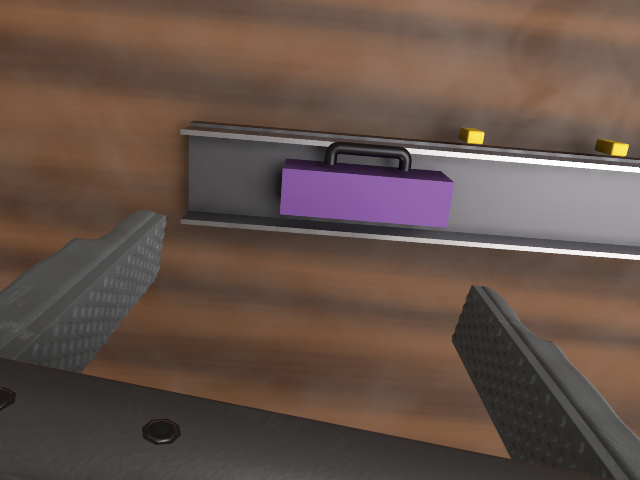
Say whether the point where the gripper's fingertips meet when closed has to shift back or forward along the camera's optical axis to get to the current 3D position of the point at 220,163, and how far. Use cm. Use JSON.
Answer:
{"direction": "forward", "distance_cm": 7.8}

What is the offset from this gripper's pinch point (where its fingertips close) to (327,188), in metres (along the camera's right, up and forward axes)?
(0.005, 0.039, 0.053)

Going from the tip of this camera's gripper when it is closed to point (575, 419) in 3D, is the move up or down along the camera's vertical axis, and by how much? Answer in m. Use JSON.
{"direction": "down", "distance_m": 0.025}

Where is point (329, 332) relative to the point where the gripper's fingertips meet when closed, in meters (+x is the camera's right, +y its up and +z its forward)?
(0.007, -0.041, 0.120)

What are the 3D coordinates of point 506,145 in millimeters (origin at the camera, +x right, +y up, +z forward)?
(99, 50, 270)

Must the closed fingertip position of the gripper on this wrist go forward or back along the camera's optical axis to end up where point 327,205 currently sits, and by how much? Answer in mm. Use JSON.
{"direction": "forward", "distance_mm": 56}

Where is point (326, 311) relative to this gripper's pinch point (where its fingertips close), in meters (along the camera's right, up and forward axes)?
(0.006, -0.027, 0.115)

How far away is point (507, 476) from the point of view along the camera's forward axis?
72mm

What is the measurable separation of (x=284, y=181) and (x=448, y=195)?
0.077m

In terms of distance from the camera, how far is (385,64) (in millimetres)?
257

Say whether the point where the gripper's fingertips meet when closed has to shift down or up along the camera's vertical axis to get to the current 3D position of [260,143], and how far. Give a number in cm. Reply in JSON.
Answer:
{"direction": "up", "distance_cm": 6.4}

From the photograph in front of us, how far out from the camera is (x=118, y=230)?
0.153 m

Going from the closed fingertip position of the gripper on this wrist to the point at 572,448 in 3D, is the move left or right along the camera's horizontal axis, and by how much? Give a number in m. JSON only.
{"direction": "right", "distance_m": 0.056}

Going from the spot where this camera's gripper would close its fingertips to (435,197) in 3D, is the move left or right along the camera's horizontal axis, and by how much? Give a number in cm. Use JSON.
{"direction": "right", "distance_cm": 5.6}

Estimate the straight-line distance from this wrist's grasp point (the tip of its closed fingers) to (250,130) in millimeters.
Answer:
106

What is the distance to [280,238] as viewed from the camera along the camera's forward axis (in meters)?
0.286

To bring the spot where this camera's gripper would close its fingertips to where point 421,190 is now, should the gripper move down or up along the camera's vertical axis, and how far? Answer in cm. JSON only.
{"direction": "up", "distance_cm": 3.8}

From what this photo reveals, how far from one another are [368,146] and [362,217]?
3.4 cm

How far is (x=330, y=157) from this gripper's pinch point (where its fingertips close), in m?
0.079

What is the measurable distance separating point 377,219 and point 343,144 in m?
0.039
